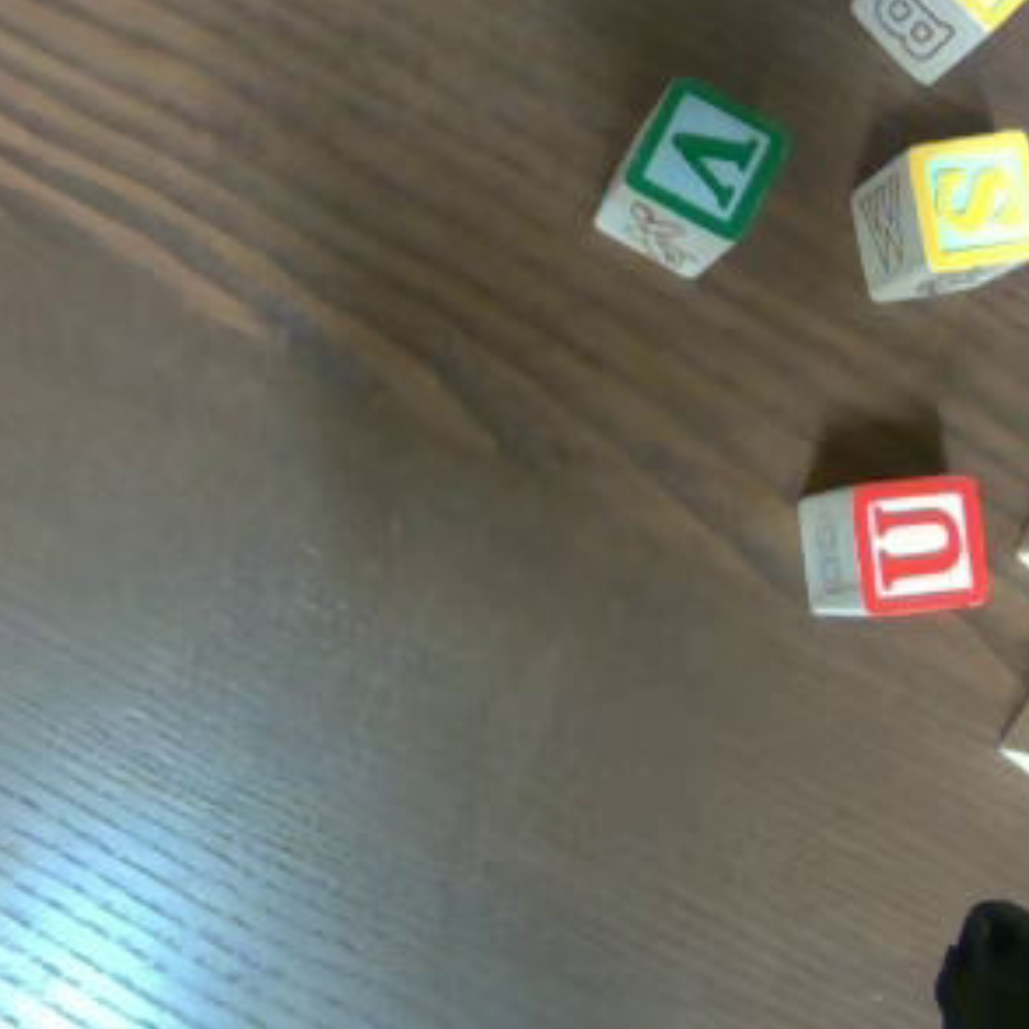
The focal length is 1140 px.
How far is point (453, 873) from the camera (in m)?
0.28
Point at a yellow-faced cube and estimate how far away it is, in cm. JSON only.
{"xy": [950, 215], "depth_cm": 26.2}
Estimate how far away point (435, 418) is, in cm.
28.6
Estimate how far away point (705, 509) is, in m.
0.29
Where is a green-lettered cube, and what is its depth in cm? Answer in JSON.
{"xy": [694, 183], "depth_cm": 25.9}
